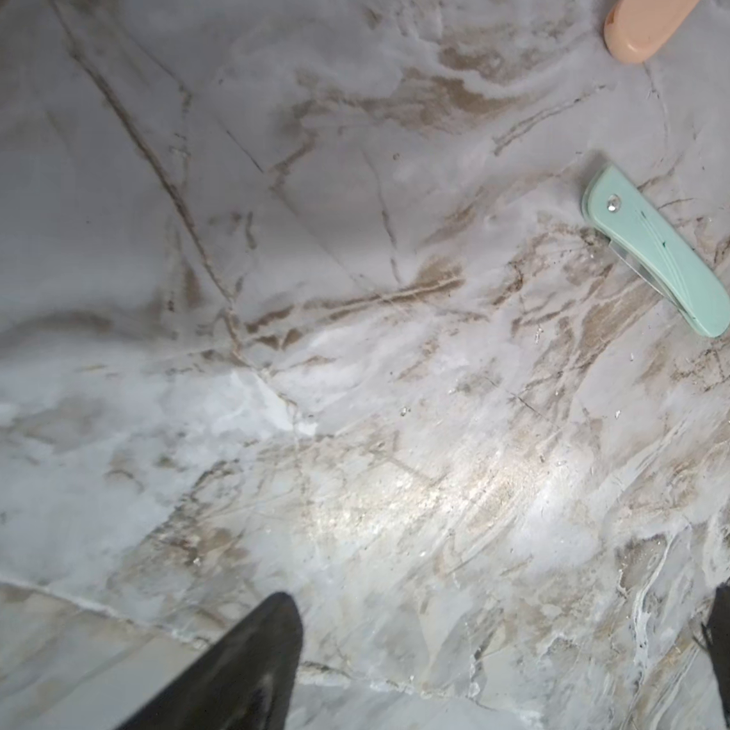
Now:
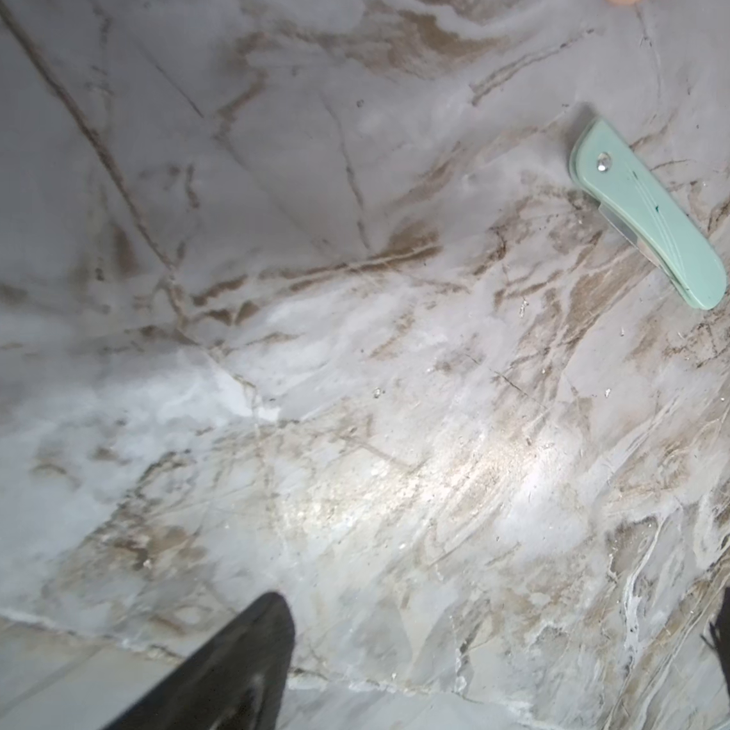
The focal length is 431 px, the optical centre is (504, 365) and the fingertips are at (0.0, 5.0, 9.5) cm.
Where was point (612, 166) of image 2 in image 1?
[621, 206]
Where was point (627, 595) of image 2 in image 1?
[637, 610]
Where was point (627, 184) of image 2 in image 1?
[636, 222]
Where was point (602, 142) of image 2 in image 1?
[612, 185]
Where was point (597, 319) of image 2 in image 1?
[608, 345]
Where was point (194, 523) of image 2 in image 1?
[238, 526]
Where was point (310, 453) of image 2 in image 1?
[342, 464]
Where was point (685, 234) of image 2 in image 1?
[691, 267]
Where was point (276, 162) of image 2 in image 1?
[322, 208]
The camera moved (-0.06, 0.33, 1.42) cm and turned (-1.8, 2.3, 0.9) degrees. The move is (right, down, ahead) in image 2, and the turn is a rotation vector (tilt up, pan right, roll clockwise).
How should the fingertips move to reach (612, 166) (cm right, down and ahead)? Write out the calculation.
In image 1: (621, 206)
Lens distortion: small
Corrected for the turn = (621, 206) rotated by (1.8, -2.3, -0.9) degrees = (601, 190)
Disparity in y = 190 - 166 = 24 px
Pixels from centre = 190 - 365 = -175 px
Depth = (focal length * move down - pixels from centre * move ahead) / disparity = (431 * 0.33 - (-175) * 1.42) / 24 = (142.23 - (-248.5)) / 24 = 390.73 / 24 = 16.3 cm
Right of the camera ≈ 4.1 cm
Down from the camera ≈ -7.0 cm
From the fingertips = (right, down, depth) - fingertips = (4.1, -7.0, 16.3) - (0.0, 5.0, 9.5) = (4.1, -12.0, 6.8) cm
Between the fingers? no
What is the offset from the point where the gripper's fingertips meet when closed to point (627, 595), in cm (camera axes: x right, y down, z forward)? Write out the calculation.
In image 1: (637, 610)
Lens distortion: small
Corrected for the turn = (637, 610) rotated by (1.8, -2.3, -0.9) degrees = (620, 588)
Disparity in x = 620 - 627 = -7 px, too small to triangulate
Estimated depth ≈ 24.1 cm
Right of the camera ≈ 6.9 cm
Down from the camera ≈ 12.0 cm
From the fingertips = (right, down, depth) - fingertips = (6.9, 12.0, 24.1) - (0.0, 5.0, 9.5) = (6.9, 7.0, 14.6) cm
Between the fingers? no
